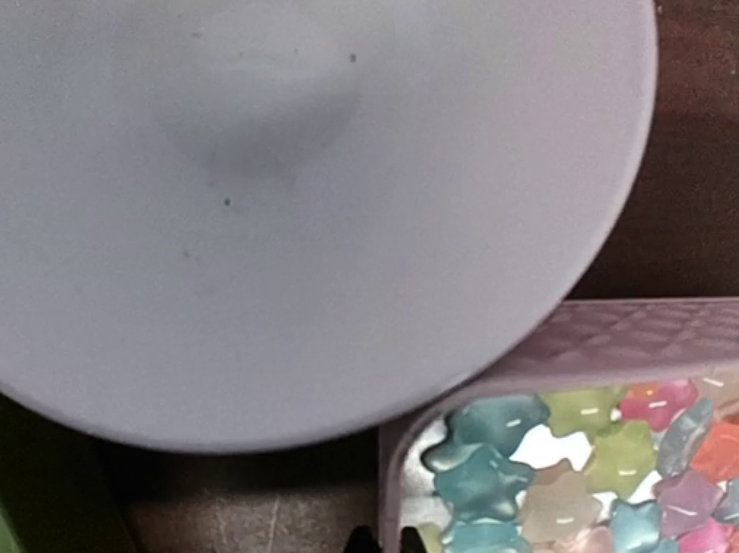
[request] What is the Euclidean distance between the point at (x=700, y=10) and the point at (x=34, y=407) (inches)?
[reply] 8.0 inches
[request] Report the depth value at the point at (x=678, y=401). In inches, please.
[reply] 4.4 inches
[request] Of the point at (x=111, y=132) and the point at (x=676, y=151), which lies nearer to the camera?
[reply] The point at (x=111, y=132)
